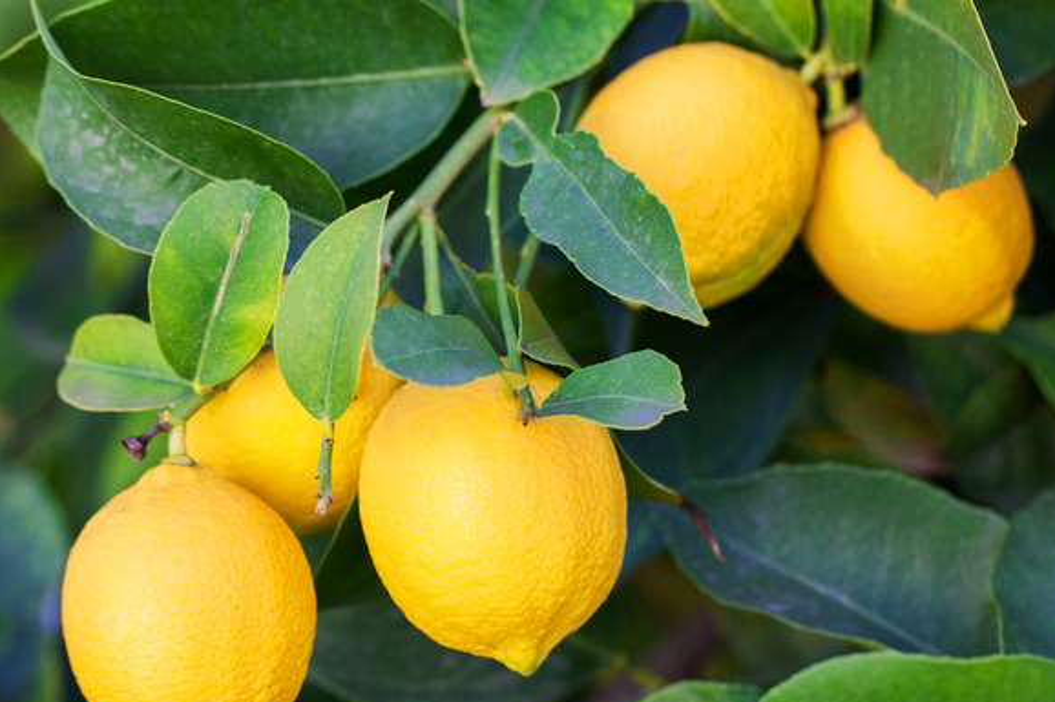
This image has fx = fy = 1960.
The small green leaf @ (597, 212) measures 2.6 cm across.
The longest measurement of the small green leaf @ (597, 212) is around 7.0 cm.
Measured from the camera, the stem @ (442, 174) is 53.1 cm away.
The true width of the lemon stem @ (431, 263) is 0.5 cm.
